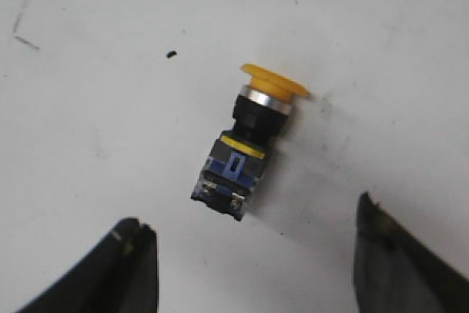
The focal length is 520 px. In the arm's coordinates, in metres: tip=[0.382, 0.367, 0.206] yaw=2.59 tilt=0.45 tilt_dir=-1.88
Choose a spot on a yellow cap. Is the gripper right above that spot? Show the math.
Yellow cap: at (268, 81)
Going straight down, the gripper lands at: (290, 191)
Offset right in the picture ~ -0.007 m
Offset up in the picture ~ 0.058 m
Picture right, in the arm's axes = (cos(yaw), sin(yaw)) = (cos(2.59), sin(2.59)) = (-0.852, 0.524)
Picture up, in the arm's axes = (-sin(yaw), cos(yaw)) = (-0.524, -0.852)
Move = offset right * picture right + offset up * picture up = -0.007 * (-0.852, 0.524) + 0.058 * (-0.524, -0.852) = (-0.024, -0.053) m
Goal = tip + move = (0.382, 0.367) + (-0.024, -0.053) = (0.358, 0.314) m
Distance to move = sqrt((-0.024)**2 + (-0.053)**2) = 0.058 m
Lined up (within 0.02 m)? 0.058 >= 0.02, so no
